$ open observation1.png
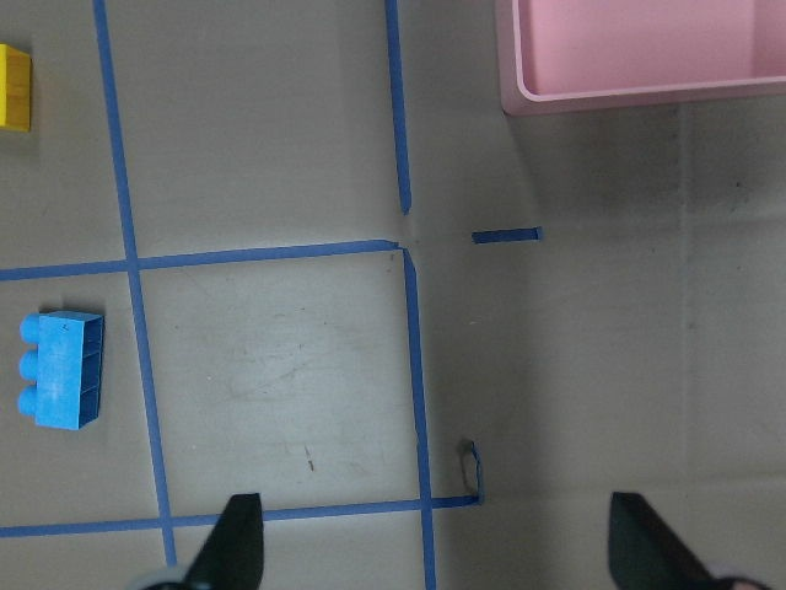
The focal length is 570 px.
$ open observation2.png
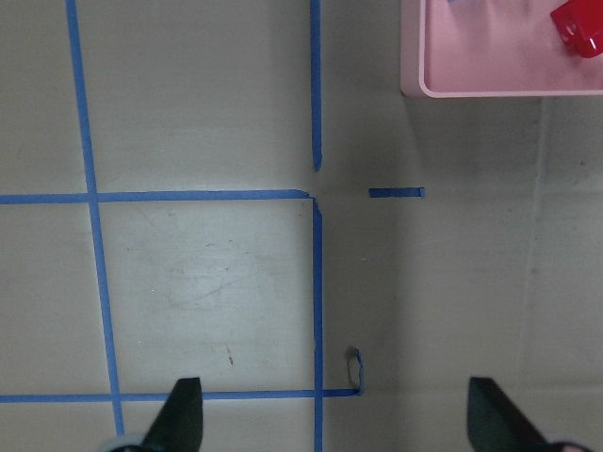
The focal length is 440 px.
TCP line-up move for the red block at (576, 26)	25.1 cm to the right, 22.2 cm up.
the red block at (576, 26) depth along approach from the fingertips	29.2 cm.
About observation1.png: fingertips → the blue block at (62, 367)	42.9 cm.
